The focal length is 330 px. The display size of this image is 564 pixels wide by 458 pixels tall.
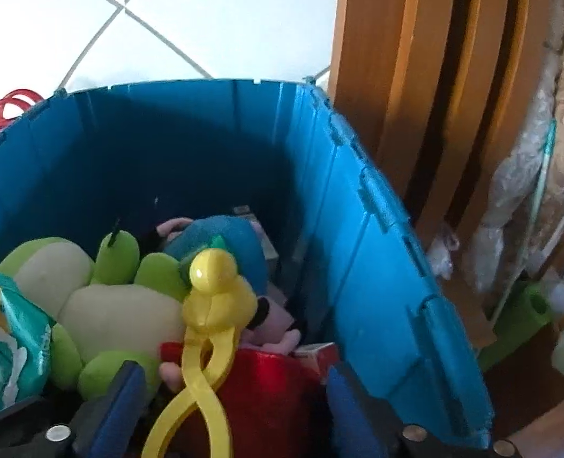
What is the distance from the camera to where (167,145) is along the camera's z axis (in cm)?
50.5

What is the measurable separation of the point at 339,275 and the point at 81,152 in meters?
0.457

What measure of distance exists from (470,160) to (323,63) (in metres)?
0.419

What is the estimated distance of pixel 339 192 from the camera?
0.885ft

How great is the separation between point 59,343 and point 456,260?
39.24 inches

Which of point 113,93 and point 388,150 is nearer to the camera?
point 113,93

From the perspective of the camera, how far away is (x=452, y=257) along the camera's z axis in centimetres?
88.9

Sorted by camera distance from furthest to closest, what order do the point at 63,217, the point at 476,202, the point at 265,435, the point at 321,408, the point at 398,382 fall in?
1. the point at 476,202
2. the point at 63,217
3. the point at 321,408
4. the point at 265,435
5. the point at 398,382

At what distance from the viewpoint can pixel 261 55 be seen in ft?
2.132

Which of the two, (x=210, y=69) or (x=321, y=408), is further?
(x=210, y=69)

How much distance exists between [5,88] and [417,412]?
947mm

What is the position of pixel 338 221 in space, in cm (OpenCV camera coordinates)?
(4.6, -0.7, 26.8)

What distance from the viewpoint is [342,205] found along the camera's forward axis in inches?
10.32

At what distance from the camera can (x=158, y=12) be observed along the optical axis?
0.549 meters

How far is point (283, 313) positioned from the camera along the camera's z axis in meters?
0.297

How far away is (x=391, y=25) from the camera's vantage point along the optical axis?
53.2cm

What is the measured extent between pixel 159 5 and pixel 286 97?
1.222 feet

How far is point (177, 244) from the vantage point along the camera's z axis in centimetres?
29.3

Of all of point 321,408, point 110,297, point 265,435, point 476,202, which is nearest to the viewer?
point 265,435

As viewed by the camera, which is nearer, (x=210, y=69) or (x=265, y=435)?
(x=265, y=435)

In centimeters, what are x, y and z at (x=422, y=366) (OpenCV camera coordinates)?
(6.3, 5.7, 12.6)

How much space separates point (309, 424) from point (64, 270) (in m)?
0.223

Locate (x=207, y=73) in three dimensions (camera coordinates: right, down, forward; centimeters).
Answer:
(-15.0, -34.9, 65.7)
